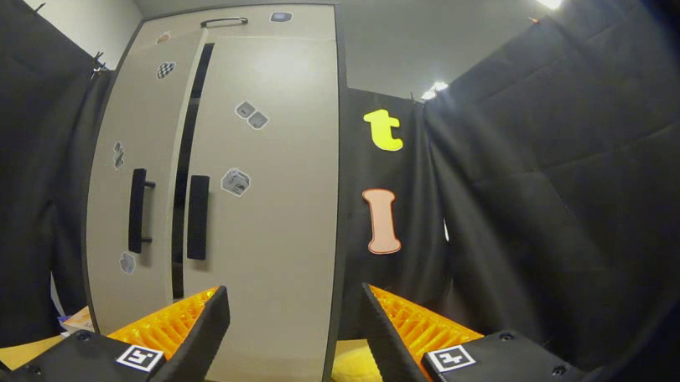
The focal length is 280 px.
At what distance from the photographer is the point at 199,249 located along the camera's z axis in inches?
12.24

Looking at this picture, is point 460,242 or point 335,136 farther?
point 460,242

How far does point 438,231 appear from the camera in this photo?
121.6cm

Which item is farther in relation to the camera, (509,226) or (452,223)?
(452,223)

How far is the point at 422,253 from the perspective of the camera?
46.52 inches

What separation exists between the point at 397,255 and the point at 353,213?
0.301 meters

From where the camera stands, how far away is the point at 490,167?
3.182 ft

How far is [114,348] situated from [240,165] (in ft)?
1.157

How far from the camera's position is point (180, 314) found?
0.098 meters

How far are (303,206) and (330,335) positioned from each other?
0.265 metres

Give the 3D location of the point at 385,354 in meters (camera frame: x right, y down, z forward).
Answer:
(0.023, 0.080, 0.095)

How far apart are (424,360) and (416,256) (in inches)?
46.83

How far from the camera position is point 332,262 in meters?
0.424

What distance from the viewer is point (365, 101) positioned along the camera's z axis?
1431mm

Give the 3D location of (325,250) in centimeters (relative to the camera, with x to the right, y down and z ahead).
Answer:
(-2.1, 10.8, 42.2)

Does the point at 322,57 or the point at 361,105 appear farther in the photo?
the point at 361,105

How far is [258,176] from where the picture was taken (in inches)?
15.23

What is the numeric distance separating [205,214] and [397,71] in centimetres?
171.5

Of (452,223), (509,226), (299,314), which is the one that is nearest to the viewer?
(299,314)

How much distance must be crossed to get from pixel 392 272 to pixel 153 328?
46.05 inches

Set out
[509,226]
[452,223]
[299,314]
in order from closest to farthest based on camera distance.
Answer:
[299,314]
[509,226]
[452,223]

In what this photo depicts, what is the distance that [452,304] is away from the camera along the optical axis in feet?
3.460

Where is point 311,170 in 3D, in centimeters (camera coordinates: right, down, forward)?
(-4.5, -3.7, 42.0)
